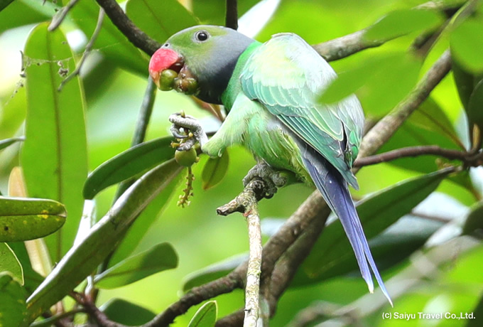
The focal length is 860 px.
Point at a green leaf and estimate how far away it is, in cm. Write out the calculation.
Pixel: (55, 131)
Edges: (46, 23), (63, 253)
Size in pixels = √((63 - 46)² + (253 - 23)²) = 231 px
Real size ≈ 20.2 cm
Distance = focal length × real size / size in pixels = 860 × 20.2 / 231 = 75.2 cm
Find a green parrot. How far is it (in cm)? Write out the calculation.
Pixel: (270, 115)
Edges: (183, 30), (390, 298)
Size in pixels = √((390 - 183)² + (298 - 30)²) = 339 px
Real size ≈ 29.3 cm
Distance = focal length × real size / size in pixels = 860 × 29.3 / 339 = 74.3 cm
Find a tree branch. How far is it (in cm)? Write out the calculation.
Pixel: (317, 198)
Edges: (223, 326), (447, 51)
Size in pixels = √((447 - 223)² + (326 - 51)²) = 355 px
Real size ≈ 34.2 cm
Distance = focal length × real size / size in pixels = 860 × 34.2 / 355 = 82.9 cm
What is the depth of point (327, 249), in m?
0.834
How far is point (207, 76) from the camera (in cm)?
80.2
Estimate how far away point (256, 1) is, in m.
0.893
